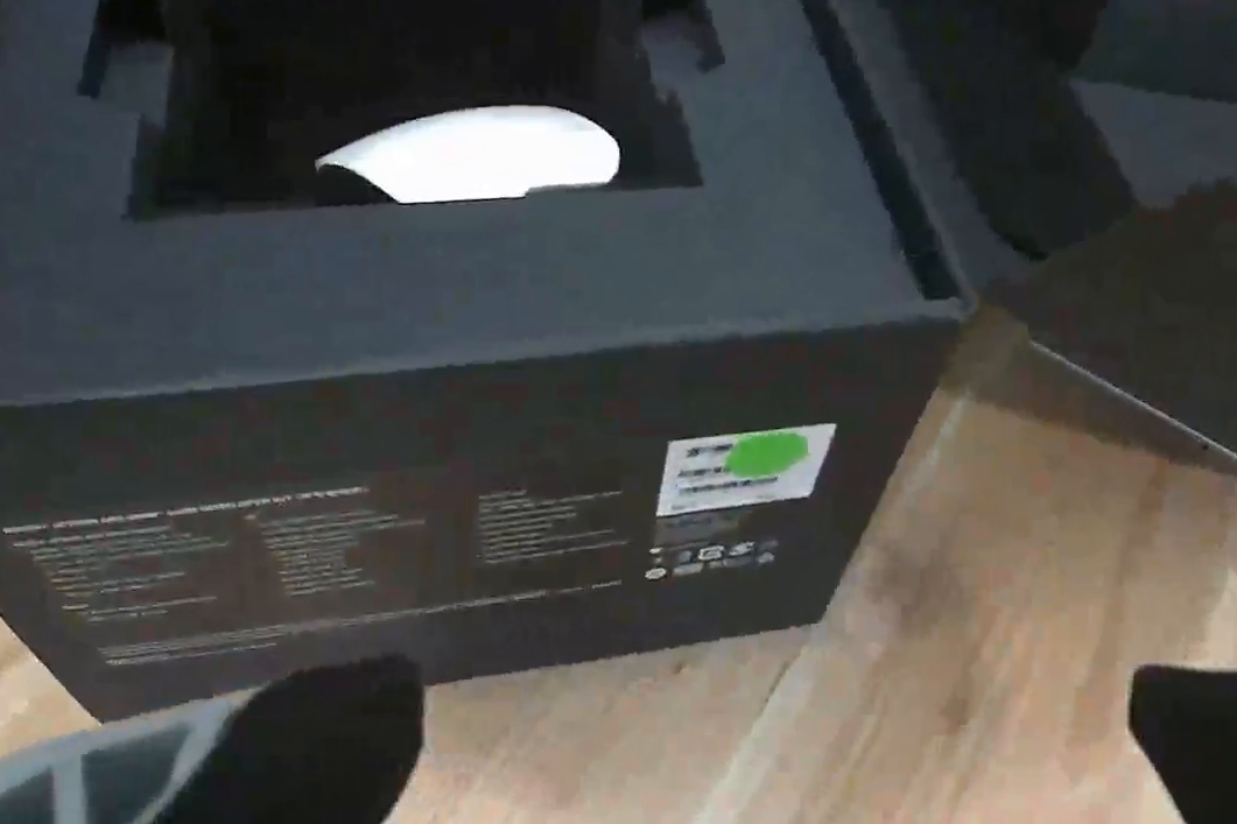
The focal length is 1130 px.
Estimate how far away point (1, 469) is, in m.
0.194
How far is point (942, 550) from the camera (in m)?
0.377
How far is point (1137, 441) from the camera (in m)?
0.419
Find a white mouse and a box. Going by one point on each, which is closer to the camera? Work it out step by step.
White mouse: pixel (514, 147), depth: about 26.6 cm
Box: pixel (234, 420), depth: about 20.1 cm
Comparison: 20.1 < 26.6
Answer: box
